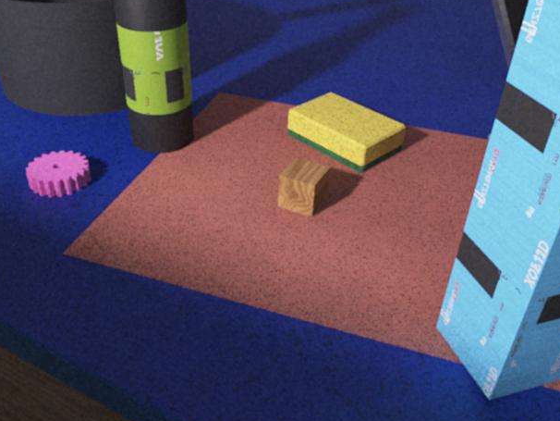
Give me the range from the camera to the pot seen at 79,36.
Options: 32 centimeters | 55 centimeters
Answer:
55 centimeters
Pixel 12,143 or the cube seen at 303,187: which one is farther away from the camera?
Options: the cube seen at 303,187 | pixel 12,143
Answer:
pixel 12,143
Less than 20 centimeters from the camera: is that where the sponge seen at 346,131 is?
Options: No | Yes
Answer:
No
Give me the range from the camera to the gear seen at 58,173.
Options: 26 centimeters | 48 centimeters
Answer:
48 centimeters
